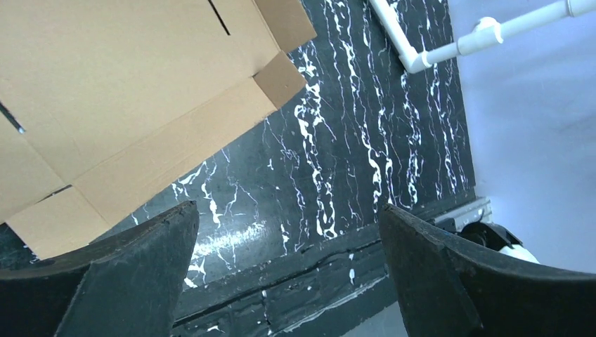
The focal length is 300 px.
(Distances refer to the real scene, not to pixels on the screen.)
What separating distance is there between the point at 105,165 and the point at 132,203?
0.157 feet

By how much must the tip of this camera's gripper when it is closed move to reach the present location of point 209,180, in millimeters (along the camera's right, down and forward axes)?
(-101, -7, 232)

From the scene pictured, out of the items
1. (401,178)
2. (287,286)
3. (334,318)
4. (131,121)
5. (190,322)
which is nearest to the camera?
(131,121)

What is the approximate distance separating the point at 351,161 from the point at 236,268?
0.261m

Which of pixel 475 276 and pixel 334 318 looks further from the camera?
pixel 334 318

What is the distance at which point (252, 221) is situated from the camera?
1.347 feet

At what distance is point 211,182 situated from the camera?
382mm

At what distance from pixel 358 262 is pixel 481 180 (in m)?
0.490

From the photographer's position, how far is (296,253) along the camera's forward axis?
44.9 centimetres

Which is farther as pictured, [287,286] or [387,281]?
[387,281]

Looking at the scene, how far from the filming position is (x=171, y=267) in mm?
117

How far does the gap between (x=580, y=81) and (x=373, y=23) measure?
44.6 cm

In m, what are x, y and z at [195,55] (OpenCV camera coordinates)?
(-0.123, -0.145, 0.380)

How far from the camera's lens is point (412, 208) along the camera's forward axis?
618mm

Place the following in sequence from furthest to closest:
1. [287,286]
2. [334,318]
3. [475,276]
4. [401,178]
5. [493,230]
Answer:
[401,178] → [493,230] → [334,318] → [287,286] → [475,276]

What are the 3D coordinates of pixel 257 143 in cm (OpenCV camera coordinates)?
(-4.9, -3.9, 42.3)

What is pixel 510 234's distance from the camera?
53.0 centimetres

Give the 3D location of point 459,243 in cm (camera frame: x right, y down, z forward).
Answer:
(5.1, 2.2, 9.2)

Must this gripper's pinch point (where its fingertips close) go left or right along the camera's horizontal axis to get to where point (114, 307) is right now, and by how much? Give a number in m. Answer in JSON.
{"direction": "left", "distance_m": 0.045}

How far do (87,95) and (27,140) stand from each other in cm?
6.9

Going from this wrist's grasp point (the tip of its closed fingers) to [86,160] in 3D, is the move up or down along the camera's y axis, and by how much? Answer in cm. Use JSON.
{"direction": "up", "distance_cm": 2.9}

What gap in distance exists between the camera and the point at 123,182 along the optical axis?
0.322 meters

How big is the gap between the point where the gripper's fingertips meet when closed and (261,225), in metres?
0.277

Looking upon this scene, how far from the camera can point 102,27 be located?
0.323 meters

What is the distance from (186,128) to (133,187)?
0.299 feet

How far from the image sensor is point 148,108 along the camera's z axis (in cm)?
34.5

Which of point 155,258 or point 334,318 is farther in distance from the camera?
point 334,318
